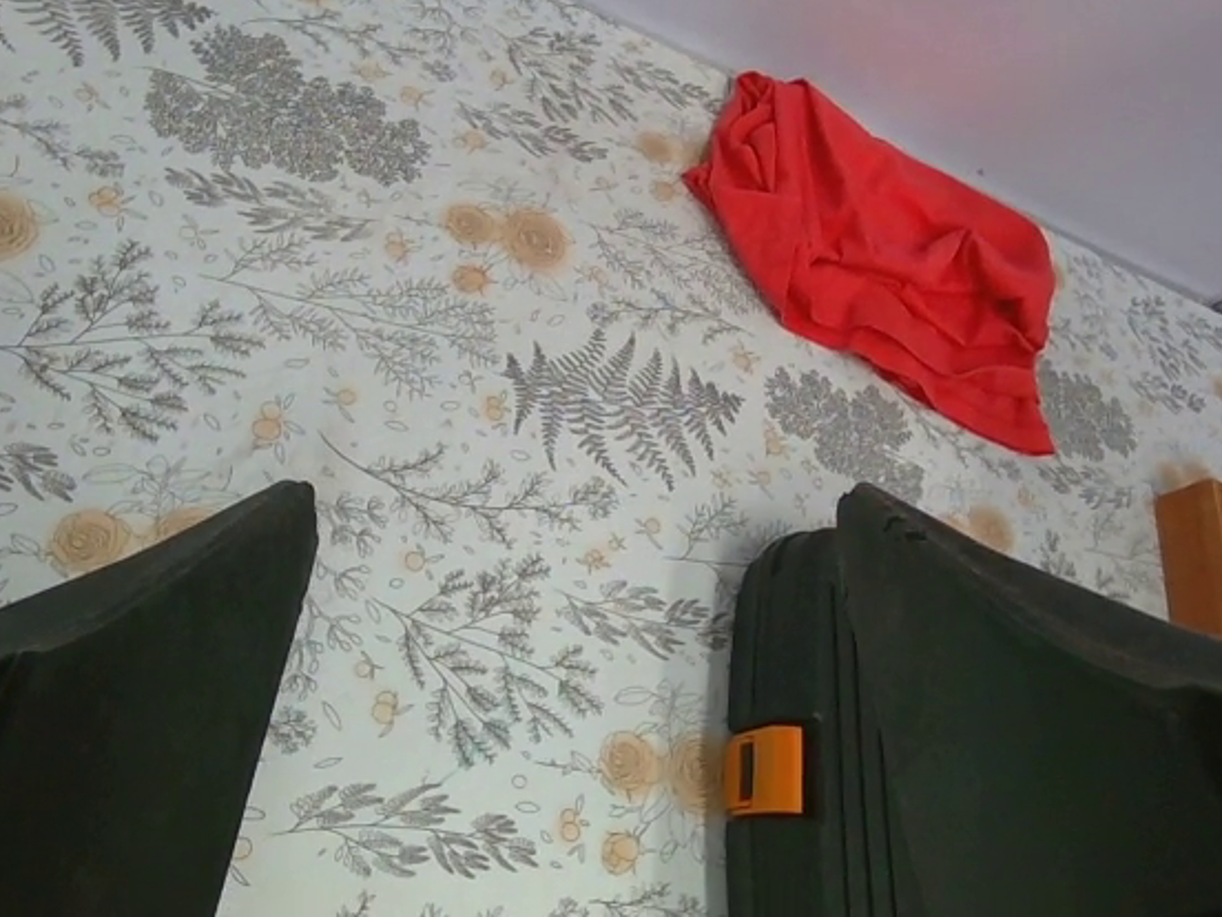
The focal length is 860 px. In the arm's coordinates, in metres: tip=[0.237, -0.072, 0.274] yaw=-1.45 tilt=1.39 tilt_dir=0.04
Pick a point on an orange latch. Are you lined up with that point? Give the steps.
Orange latch: at (762, 774)
Going straight down, the gripper lands at: (318, 715)
Gap right in the image ≈ 0.190 m
Gap up in the image ≈ -0.020 m
Image right, in the arm's axes = (cos(yaw), sin(yaw)) = (cos(-1.45), sin(-1.45)) = (0.121, -0.993)
Image up, in the arm's axes = (-sin(yaw), cos(yaw)) = (0.993, 0.121)
Move = gap right · image right + gap up · image up = 0.190 · (0.121, -0.993) + (-0.020) · (0.993, 0.121) = (0.003, -0.191) m
New position = tip + move = (0.237, -0.072) + (0.003, -0.191) = (0.240, -0.263) m
Distance to move = √(0.003² + (-0.191)²) = 0.191 m
Lined up (within 0.02 m)? 0.191 ≥ 0.02, so no
